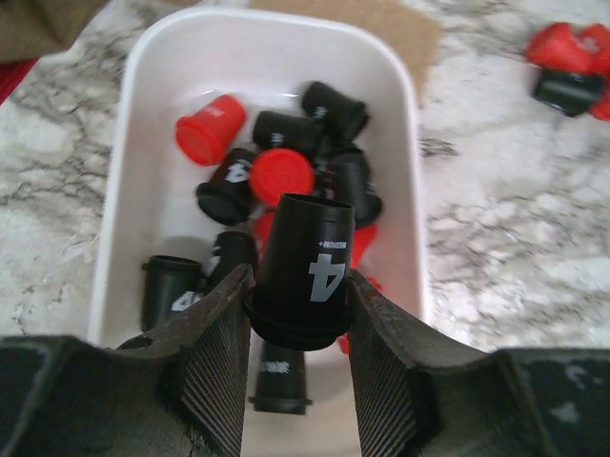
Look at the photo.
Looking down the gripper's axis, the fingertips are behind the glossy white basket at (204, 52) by 15.4 centimeters.
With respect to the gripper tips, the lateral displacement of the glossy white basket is 5.7 centimeters to the left.
